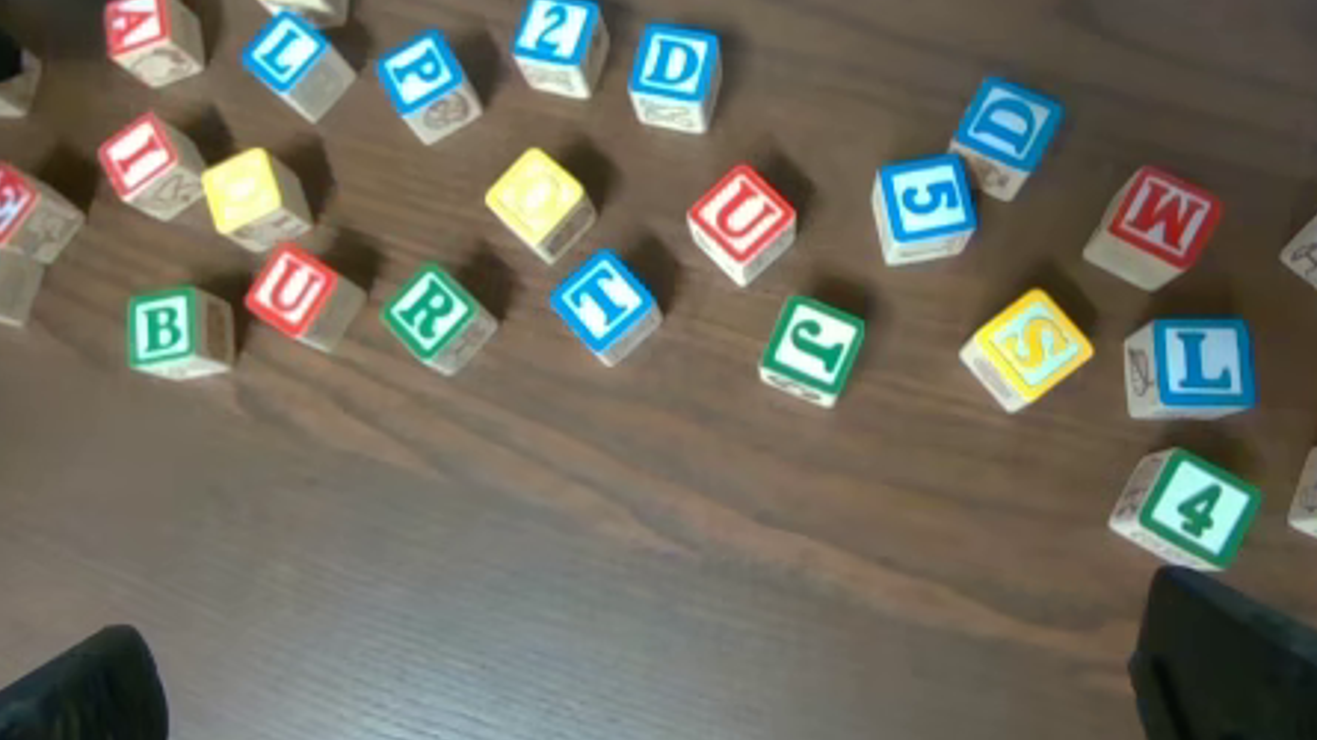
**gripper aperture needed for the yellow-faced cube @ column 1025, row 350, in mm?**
Approximately 36 mm

